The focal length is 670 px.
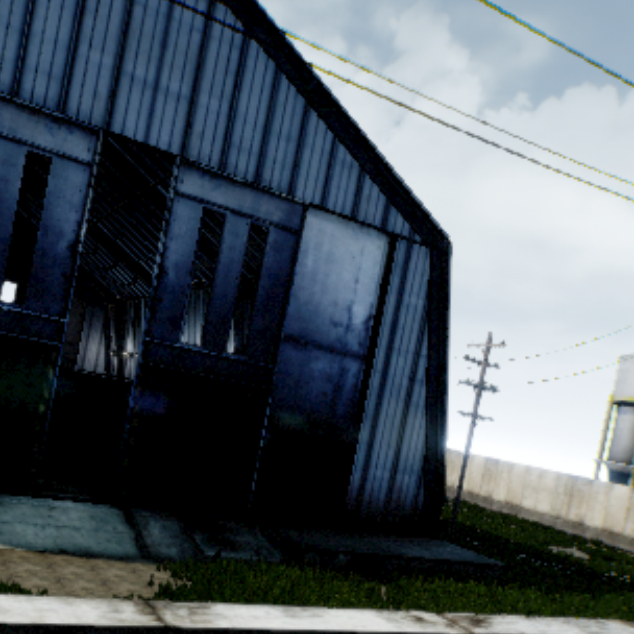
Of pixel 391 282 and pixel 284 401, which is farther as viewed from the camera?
pixel 391 282

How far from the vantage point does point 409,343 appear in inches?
990

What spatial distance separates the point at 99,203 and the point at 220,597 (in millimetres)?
35326

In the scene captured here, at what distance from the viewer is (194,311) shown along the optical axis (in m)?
46.2

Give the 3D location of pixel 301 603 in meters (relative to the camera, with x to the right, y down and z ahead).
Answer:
(-0.36, 6.50, 14.41)

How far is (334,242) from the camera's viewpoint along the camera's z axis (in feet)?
76.9

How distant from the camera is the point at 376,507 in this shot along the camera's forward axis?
954 inches

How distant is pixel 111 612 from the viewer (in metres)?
1.80

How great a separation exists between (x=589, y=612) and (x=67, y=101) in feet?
67.3

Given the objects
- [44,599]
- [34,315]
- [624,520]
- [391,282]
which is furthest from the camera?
[624,520]

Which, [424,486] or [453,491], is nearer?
[424,486]

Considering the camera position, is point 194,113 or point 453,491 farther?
point 453,491

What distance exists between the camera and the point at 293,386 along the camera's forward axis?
73.6 ft

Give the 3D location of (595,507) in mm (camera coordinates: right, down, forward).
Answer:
(16794, 11911, 42148)

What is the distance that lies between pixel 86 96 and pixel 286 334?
927 cm

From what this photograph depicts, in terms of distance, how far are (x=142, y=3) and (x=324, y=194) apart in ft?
25.7

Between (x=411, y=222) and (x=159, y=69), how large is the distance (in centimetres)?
1013

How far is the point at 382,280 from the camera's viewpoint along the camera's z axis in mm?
24290

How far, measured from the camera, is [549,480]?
45.3 m

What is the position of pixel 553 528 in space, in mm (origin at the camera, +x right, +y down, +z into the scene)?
(14432, 13289, 42067)

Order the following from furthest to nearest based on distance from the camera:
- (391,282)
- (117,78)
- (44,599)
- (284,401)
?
(391,282) > (284,401) > (117,78) > (44,599)

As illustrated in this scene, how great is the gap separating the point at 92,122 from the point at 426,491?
17163 mm

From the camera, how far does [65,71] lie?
1880cm
